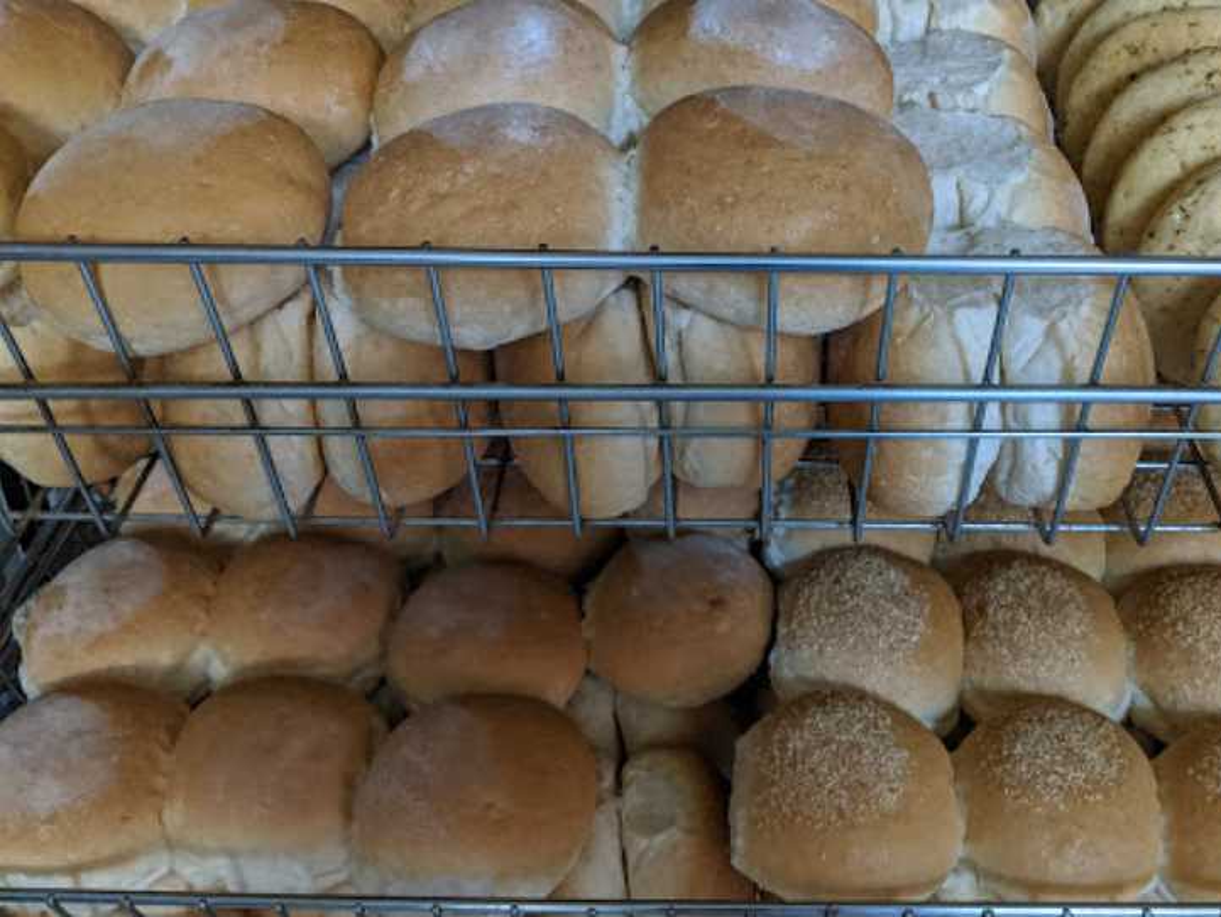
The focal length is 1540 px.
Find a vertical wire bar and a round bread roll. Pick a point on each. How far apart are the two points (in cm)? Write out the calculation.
Vertical wire bar: at (459, 401), depth ≈ 49.1 cm
Round bread roll: at (175, 203), depth ≈ 48.5 cm
Gap across the image ≈ 10.8 cm
Depth gap = 49.1 − 48.5 = 0.6 cm
Straight-line distance = √(gap across the image² + depth gap²) = √(10.8² + 0.6²) = 10.8 cm
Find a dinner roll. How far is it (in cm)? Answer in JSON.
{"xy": [780, 198], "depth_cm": 47.6}
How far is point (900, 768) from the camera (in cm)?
59.5
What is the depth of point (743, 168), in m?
0.483
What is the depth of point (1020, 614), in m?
0.666
